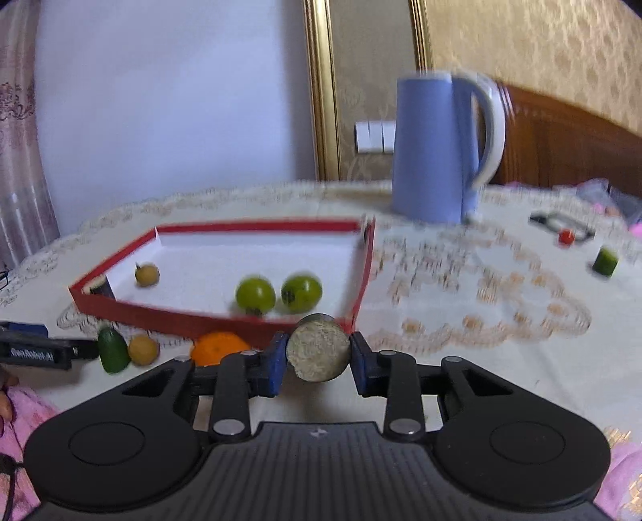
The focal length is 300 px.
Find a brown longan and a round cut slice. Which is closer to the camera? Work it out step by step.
Brown longan: at (147, 275), depth ≈ 29.4 cm
Round cut slice: at (317, 348), depth ≈ 12.3 cm
Depths: 12.3 < 29.4
Closer: round cut slice
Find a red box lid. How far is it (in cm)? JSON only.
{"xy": [201, 319], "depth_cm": 20.7}
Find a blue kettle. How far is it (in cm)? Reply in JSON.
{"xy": [437, 148], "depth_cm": 37.4}
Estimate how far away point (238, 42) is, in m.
0.78
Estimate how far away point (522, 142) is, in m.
0.82
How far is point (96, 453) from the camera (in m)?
0.04
